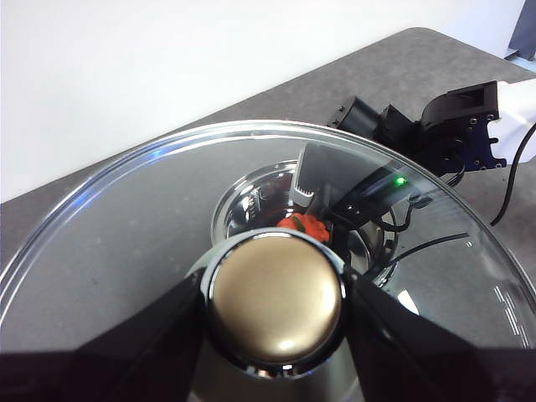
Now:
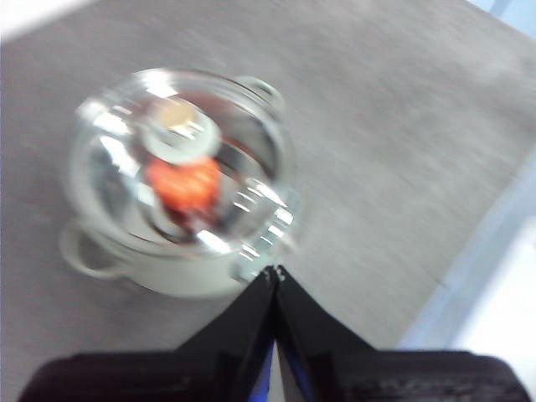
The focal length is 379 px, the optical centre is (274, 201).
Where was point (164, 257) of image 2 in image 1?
hidden
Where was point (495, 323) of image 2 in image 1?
out of view
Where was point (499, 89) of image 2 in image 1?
out of view
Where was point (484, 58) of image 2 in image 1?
out of view
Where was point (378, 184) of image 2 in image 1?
hidden
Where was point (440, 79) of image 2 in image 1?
out of view
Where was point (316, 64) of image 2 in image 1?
hidden
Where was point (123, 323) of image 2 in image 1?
hidden
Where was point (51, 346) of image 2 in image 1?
hidden
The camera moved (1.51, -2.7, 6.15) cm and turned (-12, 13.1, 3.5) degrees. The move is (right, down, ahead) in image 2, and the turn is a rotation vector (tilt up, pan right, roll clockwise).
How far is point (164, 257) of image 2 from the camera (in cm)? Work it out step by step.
In image 1: hidden, so can't triangulate
Estimated depth ≈ 37.8 cm
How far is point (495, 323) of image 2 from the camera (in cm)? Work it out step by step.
In image 1: out of view, so can't triangulate
Estimated depth ≈ 49.1 cm
